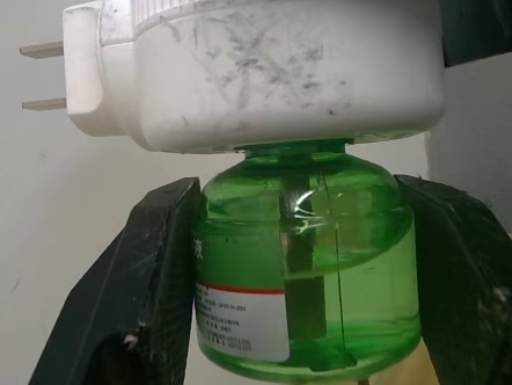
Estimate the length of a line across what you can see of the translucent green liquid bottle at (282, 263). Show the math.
Physical size ≈ 3.7 cm
Opposite edges: (197, 269), (414, 255)
Size in pixels = √((414 - 197)² + (269 - 255)²) = 217 px
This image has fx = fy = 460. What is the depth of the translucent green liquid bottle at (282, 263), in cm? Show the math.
Distance = focal length · physical size / size in pixels = 460 · 3.7 / 217 = 7.8 cm
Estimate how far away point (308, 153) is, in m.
0.077
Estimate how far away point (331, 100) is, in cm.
6.6
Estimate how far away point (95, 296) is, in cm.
6.3
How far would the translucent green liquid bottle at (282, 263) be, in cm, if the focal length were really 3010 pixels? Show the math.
Distance = focal length · physical size / size in pixels = 3010 · 3.7 / 217 = 51.3 cm
